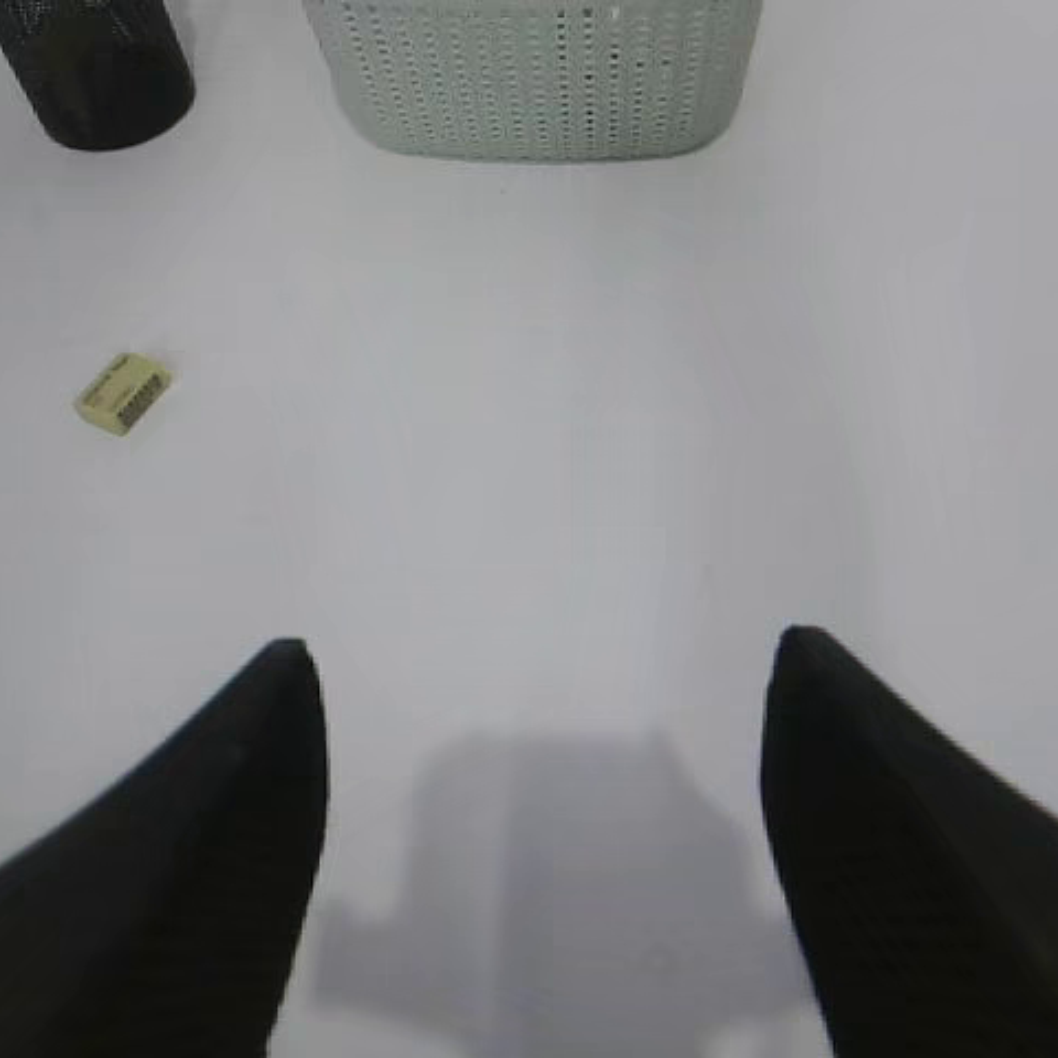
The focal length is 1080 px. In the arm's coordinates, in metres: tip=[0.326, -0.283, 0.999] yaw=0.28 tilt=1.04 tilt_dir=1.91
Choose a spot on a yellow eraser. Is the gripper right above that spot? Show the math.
Yellow eraser: at (135, 380)
Going straight down, the gripper lands at: (622, 1031)
Gap right in the picture: about -0.175 m
Gap up in the picture: about 0.234 m
Picture right, in the arm's axes = (cos(yaw), sin(yaw)) = (cos(0.28), sin(0.28)) = (0.961, 0.276)
Picture up, in the arm's axes = (-sin(yaw), cos(yaw)) = (-0.276, 0.961)
Move = gap right * picture right + gap up * picture up = -0.175 * (0.961, 0.276) + 0.234 * (-0.276, 0.961) = (-0.233, 0.177) m
Goal = tip + move = (0.326, -0.283) + (-0.233, 0.177) = (0.093, -0.106) m
Length of the move = sqrt((-0.233)^2 + 0.177^2) = 0.293 m
Lined up (within 0.02 m)? 0.293 >= 0.02, so no
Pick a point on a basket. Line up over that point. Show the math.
Basket: at (452, 78)
Going straight down, the gripper lands at: (622, 1031)
Gap right in the picture: about -0.048 m
Gap up in the picture: about 0.360 m
Picture right, in the arm's axes = (cos(yaw), sin(yaw)) = (cos(0.28), sin(0.28)) = (0.961, 0.276)
Picture up, in the arm's axes = (-sin(yaw), cos(yaw)) = (-0.276, 0.961)
Move = gap right * picture right + gap up * picture up = -0.048 * (0.961, 0.276) + 0.360 * (-0.276, 0.961) = (-0.145, 0.333) m
Goal = tip + move = (0.326, -0.283) + (-0.145, 0.333) = (0.181, 0.050) m
Length of the move = sqrt((-0.145)^2 + 0.333^2) = 0.363 m
Lined up already (within 0.02 m)? 0.363 >= 0.02, so no
